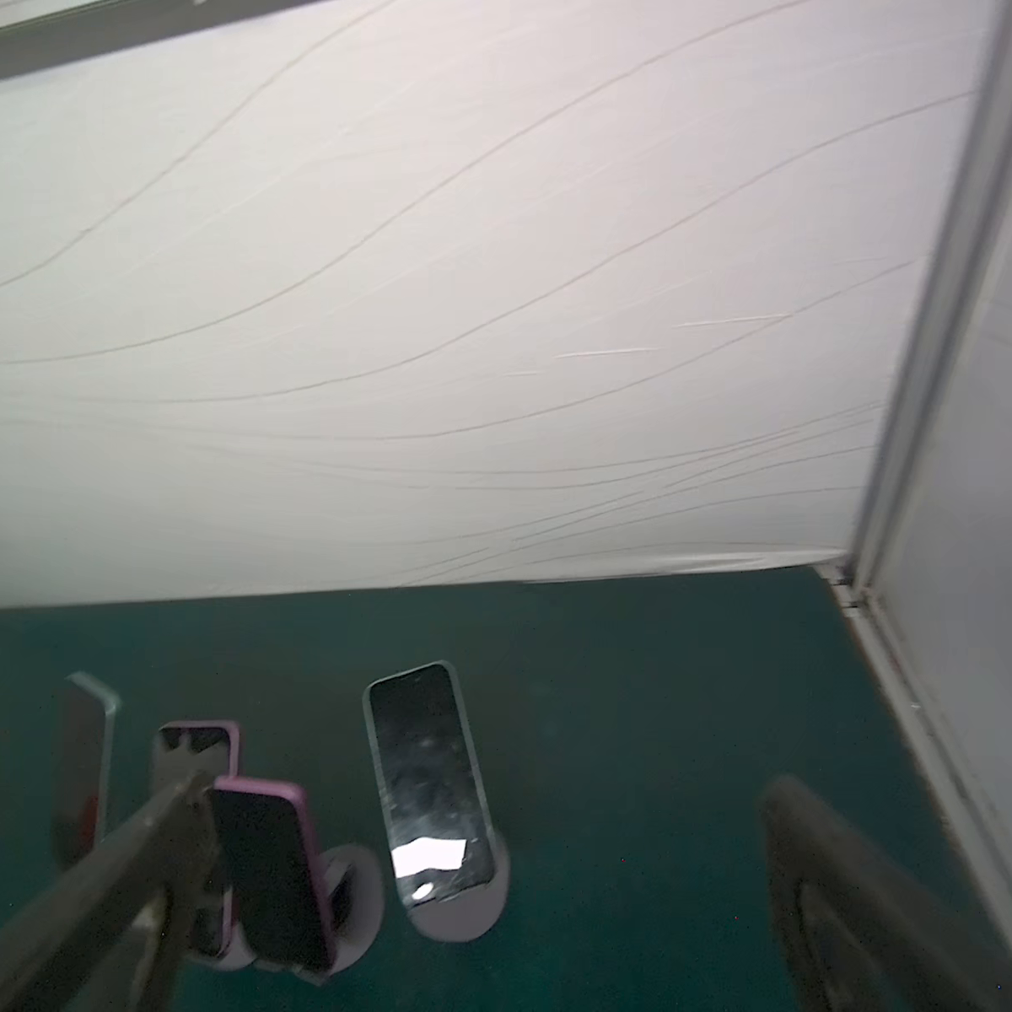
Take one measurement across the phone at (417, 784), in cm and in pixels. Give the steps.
Physical size ~ 7.5 cm
Opposite edges: (379, 792), (478, 774)
Size in pixels = sqrt((478 - 379)**2 + (792 - 774)**2) = 101 px
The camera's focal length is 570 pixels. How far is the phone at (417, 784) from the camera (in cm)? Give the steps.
Depth = focal length * physical size / size in pixels = 570 * 7.5 / 101 = 42.3 cm
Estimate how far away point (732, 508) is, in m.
0.612
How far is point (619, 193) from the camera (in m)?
0.439
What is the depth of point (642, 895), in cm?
42.9
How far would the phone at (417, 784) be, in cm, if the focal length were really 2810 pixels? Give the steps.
Depth = focal length * physical size / size in pixels = 2810 * 7.5 / 101 = 208.7 cm
